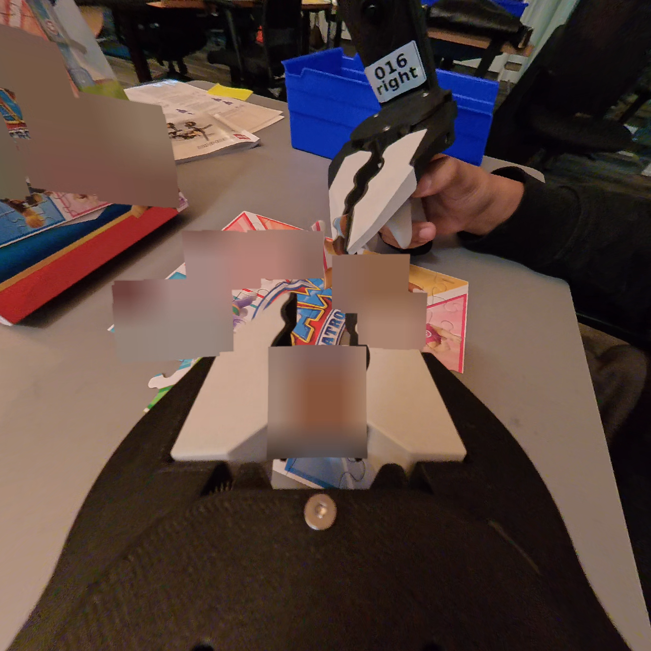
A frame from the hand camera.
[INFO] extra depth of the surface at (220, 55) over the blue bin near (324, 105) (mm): 1520
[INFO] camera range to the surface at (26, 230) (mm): 184
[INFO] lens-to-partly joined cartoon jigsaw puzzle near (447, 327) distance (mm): 245
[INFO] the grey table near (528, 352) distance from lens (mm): 238
